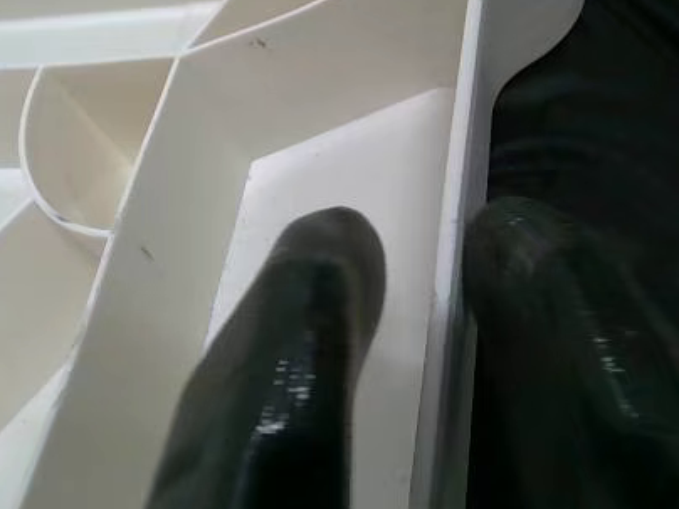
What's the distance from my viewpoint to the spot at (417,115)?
~6.2 inches

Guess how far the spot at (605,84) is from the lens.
~6.0 inches

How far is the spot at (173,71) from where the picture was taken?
~5.7 inches

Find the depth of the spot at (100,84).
~6.2 inches

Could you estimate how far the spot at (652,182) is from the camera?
~5.4 inches

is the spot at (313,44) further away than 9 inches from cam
no

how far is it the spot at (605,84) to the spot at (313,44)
~2.7 inches

